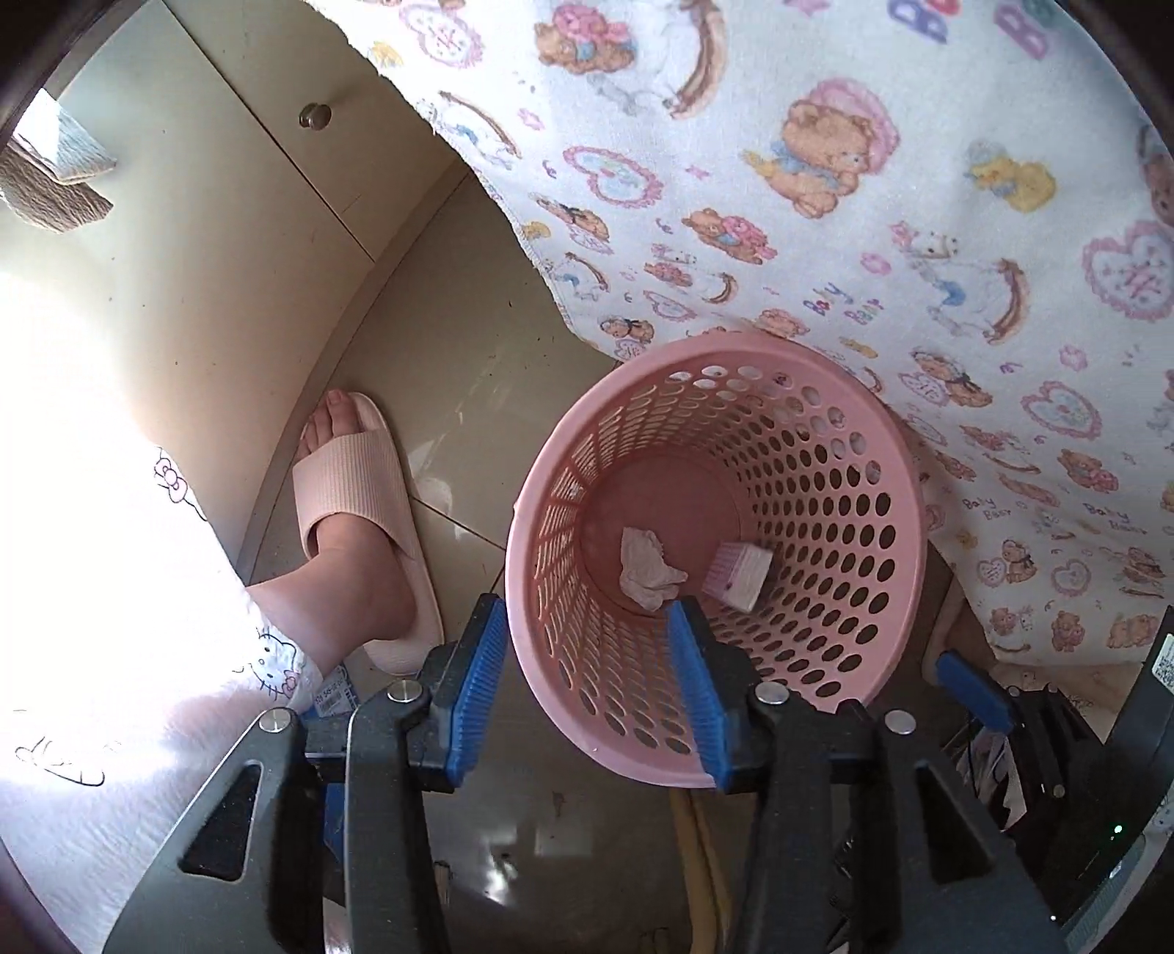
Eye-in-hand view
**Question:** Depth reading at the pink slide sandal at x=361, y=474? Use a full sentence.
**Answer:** Seen from the camera, the pink slide sandal at x=361, y=474 lies at a depth of 35 cm.

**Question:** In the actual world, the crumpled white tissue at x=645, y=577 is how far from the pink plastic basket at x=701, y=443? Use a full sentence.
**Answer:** The pink plastic basket at x=701, y=443 lies at a distance from the crumpled white tissue at x=645, y=577 of about 13 cm.

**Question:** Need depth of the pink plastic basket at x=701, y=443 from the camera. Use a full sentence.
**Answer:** The photo places the pink plastic basket at x=701, y=443 at a depth of 38 cm.

